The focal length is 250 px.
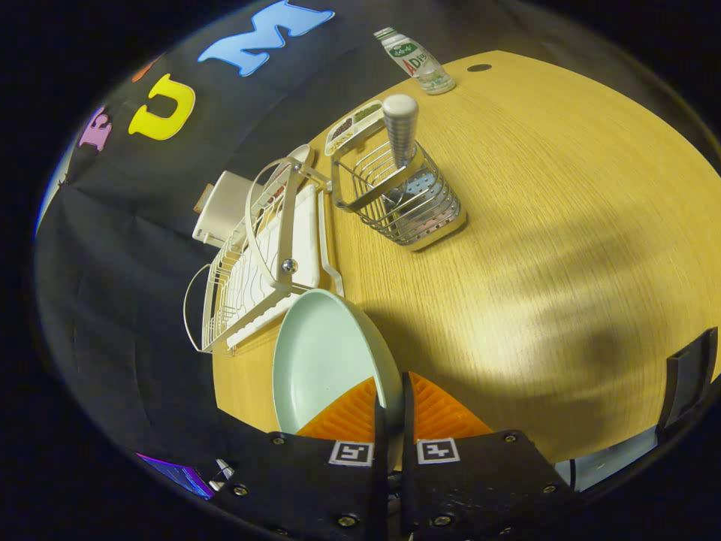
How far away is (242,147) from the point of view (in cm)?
64.7

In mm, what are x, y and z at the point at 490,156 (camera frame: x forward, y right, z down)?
(203, 128, -138)

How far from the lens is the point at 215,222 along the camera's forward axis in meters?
0.507

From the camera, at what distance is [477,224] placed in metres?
0.189

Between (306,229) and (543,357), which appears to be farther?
(306,229)

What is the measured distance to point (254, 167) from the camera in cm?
73.2

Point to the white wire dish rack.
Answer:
(261, 263)

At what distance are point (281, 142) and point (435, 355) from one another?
0.810 m

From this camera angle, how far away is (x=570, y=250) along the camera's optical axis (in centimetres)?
12.4

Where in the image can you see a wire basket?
(401, 199)

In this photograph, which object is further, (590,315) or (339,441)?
(590,315)

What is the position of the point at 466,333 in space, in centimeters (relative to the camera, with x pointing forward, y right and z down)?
(16.1, 7.5, 5.2)

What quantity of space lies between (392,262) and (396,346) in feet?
0.308

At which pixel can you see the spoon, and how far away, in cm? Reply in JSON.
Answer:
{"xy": [401, 131], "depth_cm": 9.2}

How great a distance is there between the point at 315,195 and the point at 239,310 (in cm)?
30.5

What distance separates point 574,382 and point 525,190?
0.176 m

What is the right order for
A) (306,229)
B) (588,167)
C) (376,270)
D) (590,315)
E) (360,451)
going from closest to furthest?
(360,451) < (590,315) < (588,167) < (376,270) < (306,229)

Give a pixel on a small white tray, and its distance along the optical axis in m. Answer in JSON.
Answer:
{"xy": [353, 124], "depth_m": 0.428}

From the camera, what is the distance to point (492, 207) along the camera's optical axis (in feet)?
0.603

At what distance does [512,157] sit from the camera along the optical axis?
183 millimetres

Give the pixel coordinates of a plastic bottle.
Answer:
(416, 60)

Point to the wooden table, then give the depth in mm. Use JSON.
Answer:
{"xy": [548, 248], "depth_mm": 137}

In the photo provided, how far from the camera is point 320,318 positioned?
216mm
